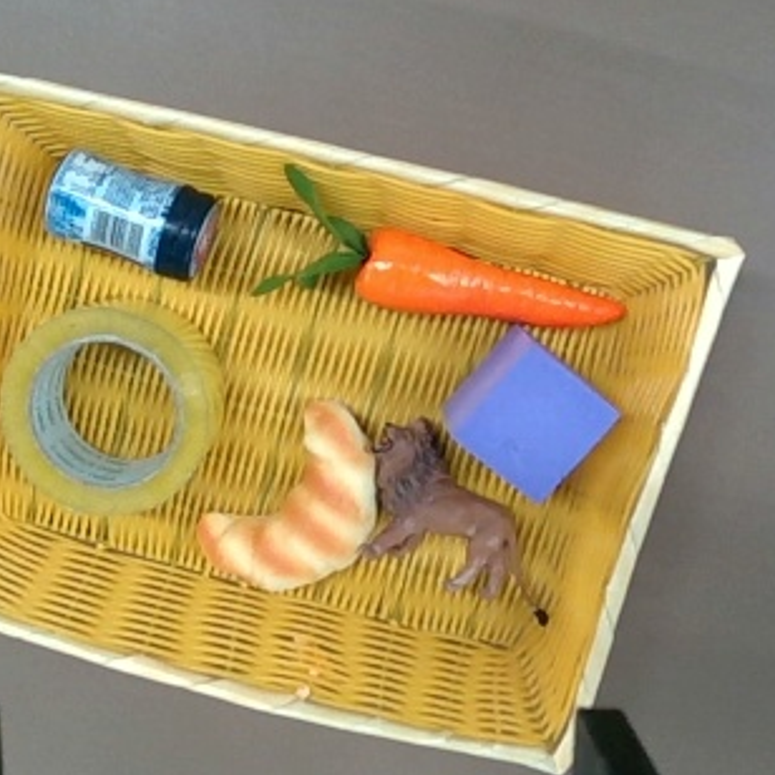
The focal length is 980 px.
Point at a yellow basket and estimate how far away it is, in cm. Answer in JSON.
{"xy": [373, 650], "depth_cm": 54.8}
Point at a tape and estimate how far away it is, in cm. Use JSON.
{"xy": [79, 474], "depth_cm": 51.7}
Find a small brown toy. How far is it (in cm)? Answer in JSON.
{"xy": [418, 491], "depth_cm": 52.3}
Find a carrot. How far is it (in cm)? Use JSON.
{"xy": [413, 273], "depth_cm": 49.7}
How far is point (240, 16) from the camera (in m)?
0.517
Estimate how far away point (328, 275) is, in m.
0.533
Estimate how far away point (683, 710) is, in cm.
56.7
